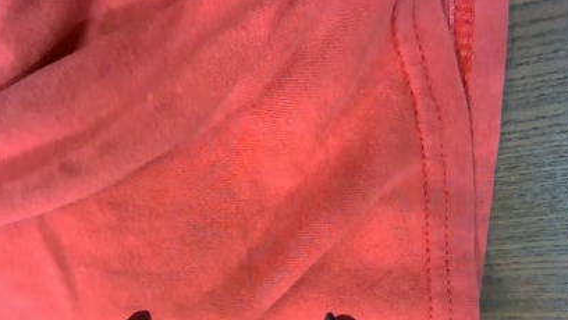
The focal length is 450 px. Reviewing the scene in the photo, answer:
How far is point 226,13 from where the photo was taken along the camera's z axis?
12.9cm

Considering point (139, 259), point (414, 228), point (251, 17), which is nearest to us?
point (251, 17)

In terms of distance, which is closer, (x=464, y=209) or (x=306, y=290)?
(x=464, y=209)

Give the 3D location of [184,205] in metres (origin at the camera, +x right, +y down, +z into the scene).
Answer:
(-0.036, 0.016, 0.159)

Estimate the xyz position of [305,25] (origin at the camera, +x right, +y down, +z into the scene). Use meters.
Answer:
(0.006, -0.037, 0.125)

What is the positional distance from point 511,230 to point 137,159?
0.404 ft

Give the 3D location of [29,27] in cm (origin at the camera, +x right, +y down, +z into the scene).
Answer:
(-8.0, -4.2, 13.6)

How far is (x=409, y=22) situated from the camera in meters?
0.124

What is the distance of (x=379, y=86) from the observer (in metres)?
0.132

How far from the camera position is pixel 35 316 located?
19.8cm

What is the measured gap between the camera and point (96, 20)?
137mm

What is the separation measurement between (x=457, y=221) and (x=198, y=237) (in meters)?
0.088

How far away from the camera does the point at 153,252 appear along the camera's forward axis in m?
0.169

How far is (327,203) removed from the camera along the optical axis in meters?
0.148

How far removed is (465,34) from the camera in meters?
0.124

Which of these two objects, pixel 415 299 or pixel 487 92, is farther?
pixel 415 299

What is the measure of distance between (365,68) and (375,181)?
0.035m

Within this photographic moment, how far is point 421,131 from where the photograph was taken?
13.5 centimetres

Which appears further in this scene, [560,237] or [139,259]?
[139,259]

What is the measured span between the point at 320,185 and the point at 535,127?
0.206 feet

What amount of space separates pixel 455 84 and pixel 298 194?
0.188ft

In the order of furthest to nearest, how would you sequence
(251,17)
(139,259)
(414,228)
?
(139,259) → (414,228) → (251,17)

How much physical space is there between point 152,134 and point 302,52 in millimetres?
56
